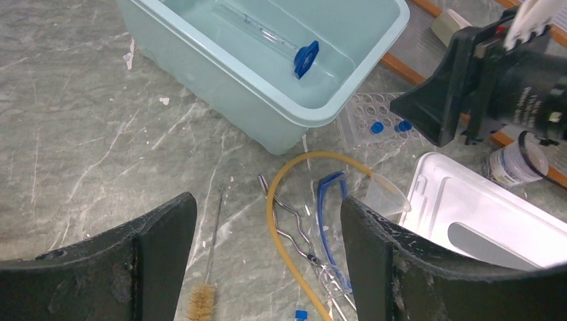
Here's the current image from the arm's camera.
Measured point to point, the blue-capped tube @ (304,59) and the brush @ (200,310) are 33 cm apart.
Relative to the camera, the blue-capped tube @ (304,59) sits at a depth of 43 cm.
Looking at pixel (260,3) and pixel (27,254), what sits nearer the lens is pixel (27,254).
